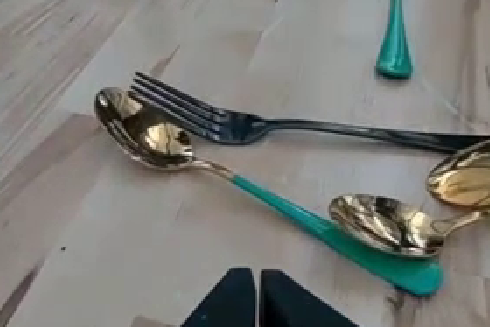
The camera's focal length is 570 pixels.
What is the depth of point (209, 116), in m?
0.288
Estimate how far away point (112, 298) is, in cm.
21.8
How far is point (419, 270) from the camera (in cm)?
22.3
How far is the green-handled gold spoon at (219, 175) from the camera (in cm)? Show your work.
True size ≈ 16.9 cm
Opposite edges: (94, 106), (433, 293)
Size in pixels = √((433 − 94)² + (293 − 106)²) = 387 px
Depth = focal length × true size ÷ size in pixels = 570 × 16.9 ÷ 387 = 24.9 cm
